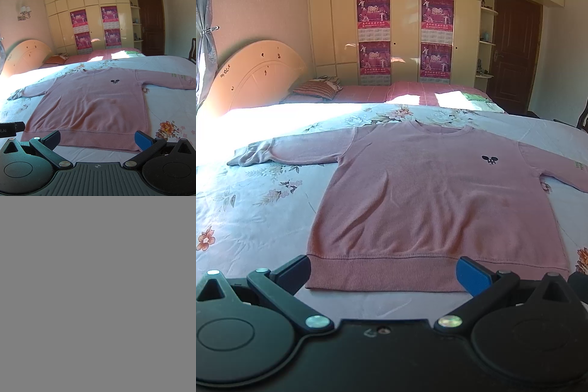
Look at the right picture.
1. Using depth, how far is the floral bedsheet at (224, 211) from the striped pillow at (317, 89) in meters?
1.80
2. How do the striped pillow at (317, 89) and the pink sweater at (430, 205) compare, which is closer to the camera?
pink sweater
3. Next: depth of the headboard at (251, 78) minus depth of the floral bedsheet at (224, 211). In meters, please.
0.85
4. In this picture, how far from the camera is the surface at (347, 149) in meters?
0.59
5. depth from camera for the surface at (457, 120)
In meters, please.
0.74
6. Give me the depth of the surface at (551, 95). In meters, please.
2.53
7. From this vantage point, how far off is the surface at (256, 105) in meters?
1.40
8. Depth estimate for the surface at (332, 217), please. In meters, please.
0.40
